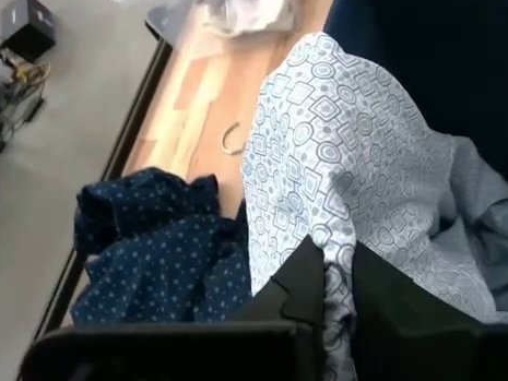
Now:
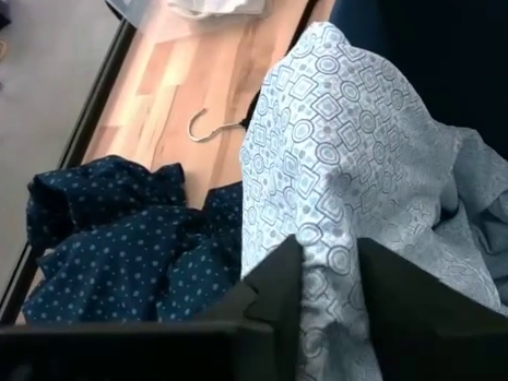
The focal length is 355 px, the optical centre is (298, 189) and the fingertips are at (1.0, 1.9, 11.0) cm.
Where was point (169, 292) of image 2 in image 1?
[206, 297]
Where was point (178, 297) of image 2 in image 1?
[214, 303]
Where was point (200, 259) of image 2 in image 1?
[235, 266]
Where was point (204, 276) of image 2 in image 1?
[240, 284]
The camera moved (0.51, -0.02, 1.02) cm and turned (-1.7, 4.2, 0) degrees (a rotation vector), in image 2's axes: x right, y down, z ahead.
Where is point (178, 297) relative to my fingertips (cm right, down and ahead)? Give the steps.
Match in image 1: (214, 303)
Lens distortion: small
Corrected for the turn = (214, 303) rotated by (1.7, -4.2, 0) degrees = (187, 294)
Disparity in x = 187 - 178 = 9 px, too small to triangulate
Depth ≈ 32.0 cm
Right of the camera = (x - centre x) · depth / focal length = (178 - 298) · 32.0 / 355 = -10.8 cm
Down from the camera = (y - centre y) · depth / focal length = (297 - 189) · 32.0 / 355 = 9.7 cm
Offset = (right, down, depth) - fingertips = (-10.8, 9.7, 32.0) - (1.0, 1.9, 11.0) = (-11.8, 7.8, 21.0) cm
Is that point where the fingertips would close? no
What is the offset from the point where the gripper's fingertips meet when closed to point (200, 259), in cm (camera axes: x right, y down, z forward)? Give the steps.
Match in image 1: (235, 266)
Lens distortion: small
Corrected for the turn = (235, 266) rotated by (1.7, -4.2, 0) degrees = (208, 256)
Disparity in x = 208 - 200 = 8 px, too small to triangulate
Depth ≈ 32.4 cm
Right of the camera = (x - centre x) · depth / focal length = (200 - 298) · 32.4 / 355 = -8.9 cm
Down from the camera = (y - centre y) · depth / focal length = (259 - 189) · 32.4 / 355 = 6.4 cm
Offset = (right, down, depth) - fingertips = (-8.9, 6.4, 32.4) - (1.0, 1.9, 11.0) = (-9.9, 4.5, 21.4) cm
Is that point where the fingertips would close? no
